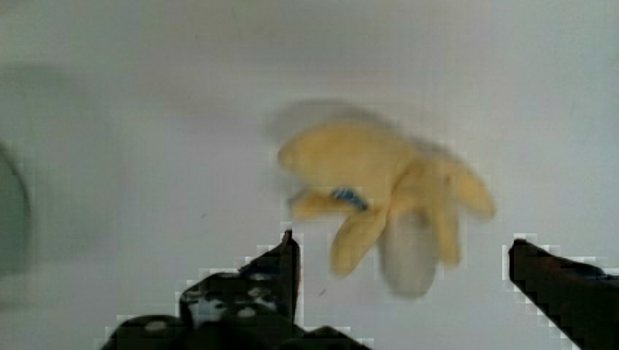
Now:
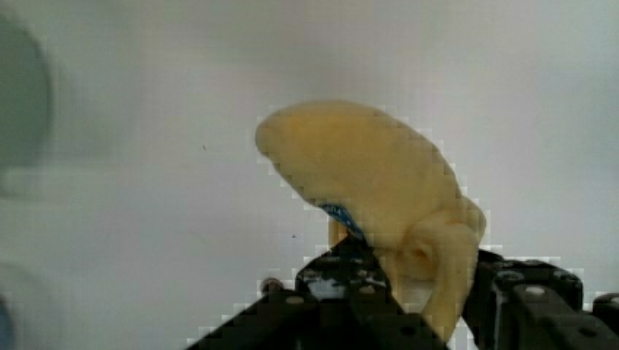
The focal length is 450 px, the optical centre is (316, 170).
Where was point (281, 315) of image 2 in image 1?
on the gripper
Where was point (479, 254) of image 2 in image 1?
on the gripper
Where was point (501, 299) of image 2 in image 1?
on the gripper
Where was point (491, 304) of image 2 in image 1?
on the gripper
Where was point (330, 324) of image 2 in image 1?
on the gripper
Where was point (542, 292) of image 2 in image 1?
on the gripper
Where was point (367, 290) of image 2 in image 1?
on the gripper
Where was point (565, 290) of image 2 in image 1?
on the gripper
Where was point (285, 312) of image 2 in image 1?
on the gripper
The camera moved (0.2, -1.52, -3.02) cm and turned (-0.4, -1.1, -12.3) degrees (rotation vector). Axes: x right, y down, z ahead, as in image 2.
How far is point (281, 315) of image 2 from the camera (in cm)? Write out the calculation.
Same point in image 1: it moves with the camera, so can't triangulate
Depth ≈ 9.9 cm
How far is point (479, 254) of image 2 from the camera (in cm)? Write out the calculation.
Same point in image 1: it moves with the camera, so can't triangulate
Depth ≈ 14.7 cm
